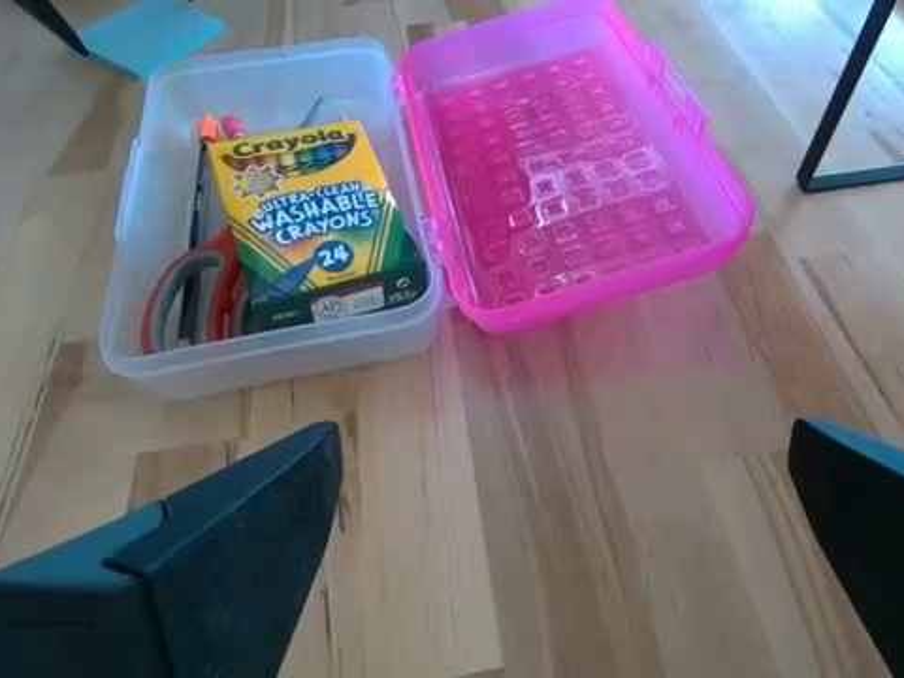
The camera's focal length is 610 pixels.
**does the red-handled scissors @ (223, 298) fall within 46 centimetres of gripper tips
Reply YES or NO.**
YES

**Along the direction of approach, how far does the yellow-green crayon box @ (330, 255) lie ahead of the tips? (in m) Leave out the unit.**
0.15

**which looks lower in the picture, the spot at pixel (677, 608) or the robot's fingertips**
the spot at pixel (677, 608)

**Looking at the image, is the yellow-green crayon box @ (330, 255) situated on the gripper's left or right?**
left

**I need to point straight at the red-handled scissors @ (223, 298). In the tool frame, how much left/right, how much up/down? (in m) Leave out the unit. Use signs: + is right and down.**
(-0.14, 0.02)

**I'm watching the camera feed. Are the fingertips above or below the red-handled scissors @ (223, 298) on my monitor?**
below

